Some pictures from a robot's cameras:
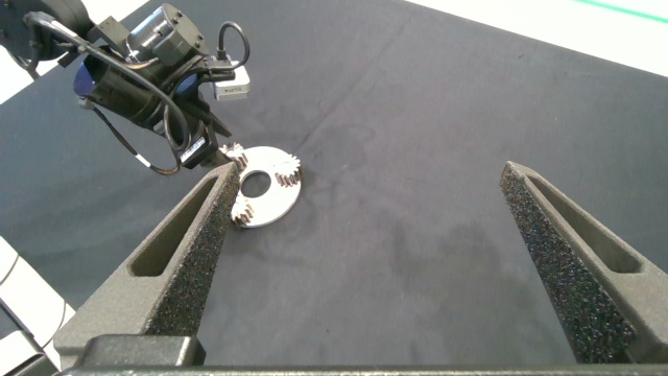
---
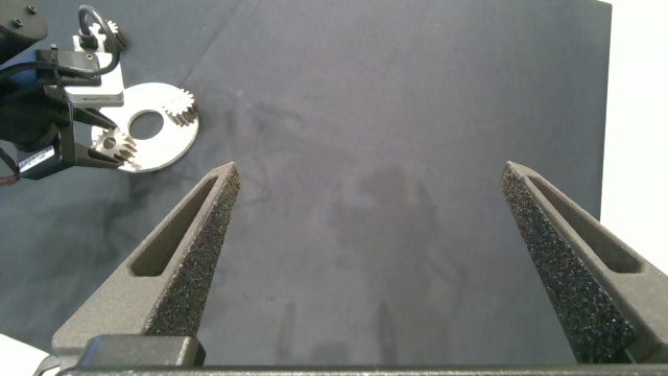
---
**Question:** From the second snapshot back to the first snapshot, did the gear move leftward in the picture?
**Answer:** no

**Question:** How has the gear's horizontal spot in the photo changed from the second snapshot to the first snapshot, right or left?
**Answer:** right

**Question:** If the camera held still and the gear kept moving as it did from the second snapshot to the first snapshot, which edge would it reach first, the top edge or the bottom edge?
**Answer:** the bottom edge

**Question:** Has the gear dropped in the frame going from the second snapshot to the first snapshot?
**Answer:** yes

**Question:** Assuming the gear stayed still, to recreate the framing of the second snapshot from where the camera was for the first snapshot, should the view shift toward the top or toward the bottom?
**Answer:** toward the bottom

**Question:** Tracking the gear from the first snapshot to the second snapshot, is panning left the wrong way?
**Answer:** no

